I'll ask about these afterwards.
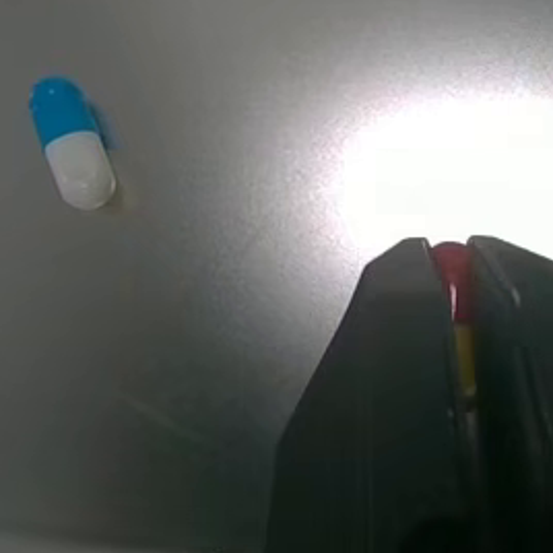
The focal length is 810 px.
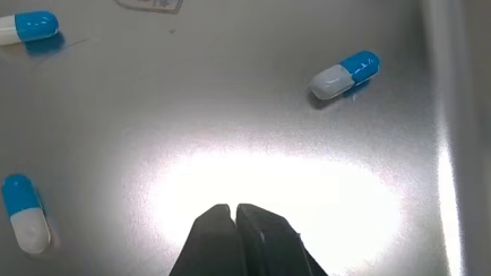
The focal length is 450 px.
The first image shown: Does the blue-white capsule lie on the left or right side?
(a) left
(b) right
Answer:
(a)
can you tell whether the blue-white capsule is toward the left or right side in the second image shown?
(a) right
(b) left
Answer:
(b)
